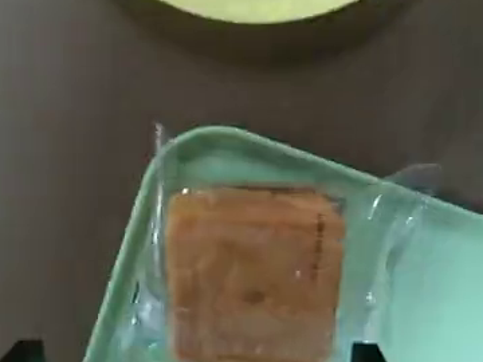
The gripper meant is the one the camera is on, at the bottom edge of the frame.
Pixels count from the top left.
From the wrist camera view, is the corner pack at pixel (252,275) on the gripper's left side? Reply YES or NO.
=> NO.
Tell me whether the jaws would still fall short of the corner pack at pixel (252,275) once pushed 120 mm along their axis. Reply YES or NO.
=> NO.
